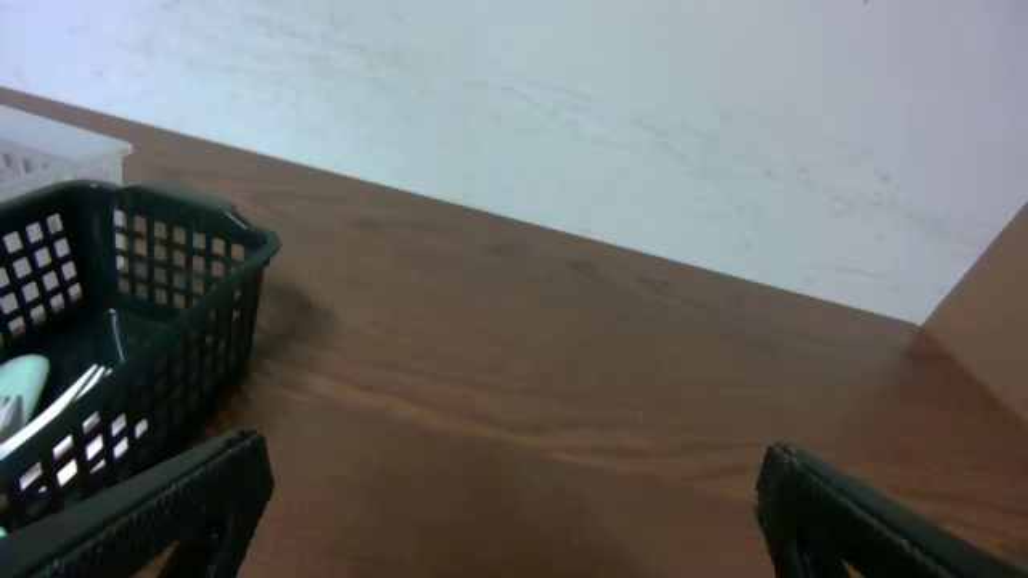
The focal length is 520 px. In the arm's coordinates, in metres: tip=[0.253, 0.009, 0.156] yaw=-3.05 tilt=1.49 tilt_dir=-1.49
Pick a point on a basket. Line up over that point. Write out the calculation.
Basket: pixel (134, 262)
Where the gripper would land: below the image
Gap right in the image ≈ -0.214 m
Gap up in the image ≈ 0.214 m
Image right, in the arm's axes = (cos(yaw), sin(yaw)) = (cos(-3.05), sin(-3.05)) = (-0.996, -0.091)
Image up, in the arm's axes = (-sin(yaw), cos(yaw)) = (0.091, -0.996)
Move = gap right · image right + gap up · image up = -0.214 · (-0.996, -0.091) + 0.214 · (0.091, -0.996) = (0.233, -0.194) m
Target = tip + move = (0.253, 0.009) + (0.233, -0.194) = (0.486, -0.185) m
Distance to move = √(0.233² + (-0.194)²) = 0.303 m
Lined up before the move (within 0.02 m)? 0.303 ≥ 0.02, so no
